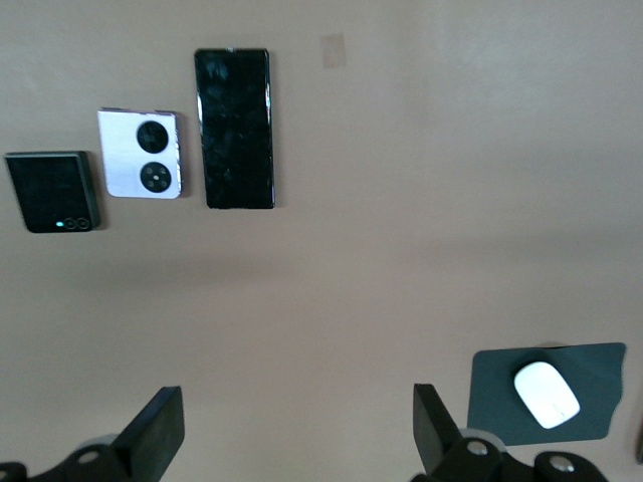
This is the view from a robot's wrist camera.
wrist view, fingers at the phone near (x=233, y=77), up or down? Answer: Up.
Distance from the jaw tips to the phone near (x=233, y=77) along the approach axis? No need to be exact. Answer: 23 cm.
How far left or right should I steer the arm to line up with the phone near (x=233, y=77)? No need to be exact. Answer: Left: 8 cm.
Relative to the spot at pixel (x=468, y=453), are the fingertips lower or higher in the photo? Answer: Higher.
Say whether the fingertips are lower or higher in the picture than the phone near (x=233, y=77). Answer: Lower.
